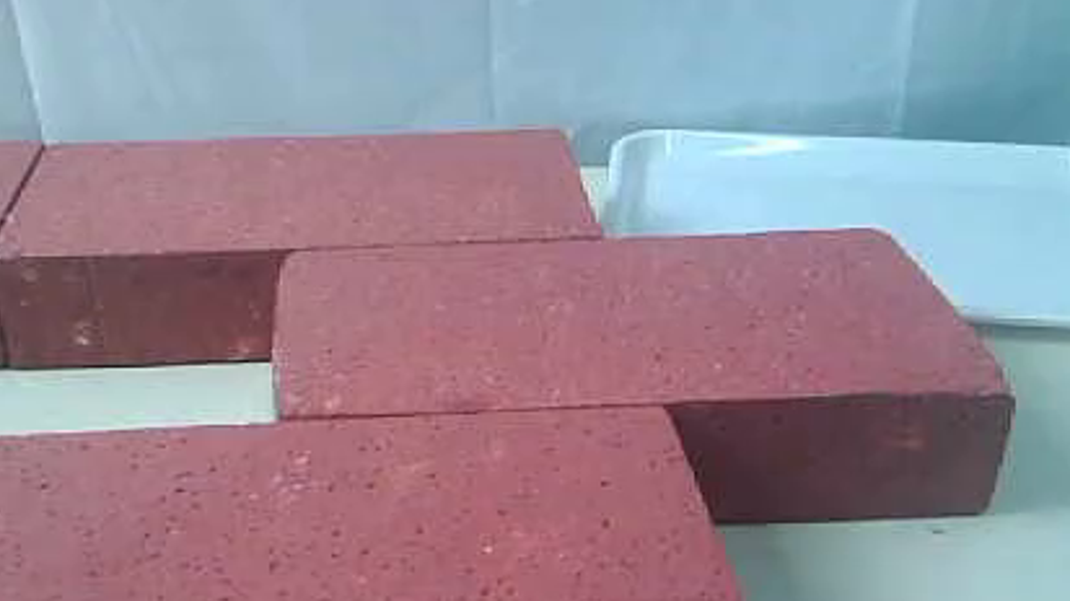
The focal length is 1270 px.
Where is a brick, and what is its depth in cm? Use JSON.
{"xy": [830, 389], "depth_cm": 41.0}
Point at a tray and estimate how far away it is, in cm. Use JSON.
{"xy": [1032, 234], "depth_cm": 61.3}
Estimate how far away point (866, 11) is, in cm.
68.8
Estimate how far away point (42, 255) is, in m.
0.497
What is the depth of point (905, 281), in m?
0.469
